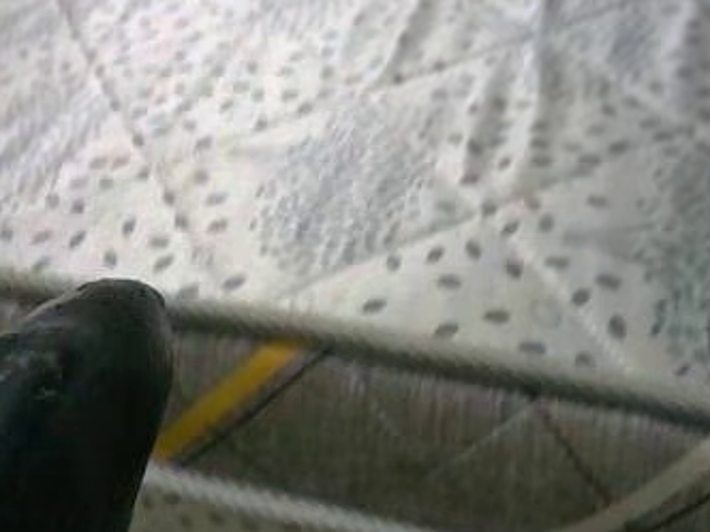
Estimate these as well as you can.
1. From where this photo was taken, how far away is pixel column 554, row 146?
Pixel column 554, row 146 sits about 34.7 centimetres away.
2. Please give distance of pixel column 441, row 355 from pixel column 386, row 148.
I'd say 11.4 centimetres.
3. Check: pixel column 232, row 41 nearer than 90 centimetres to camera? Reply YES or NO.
YES.
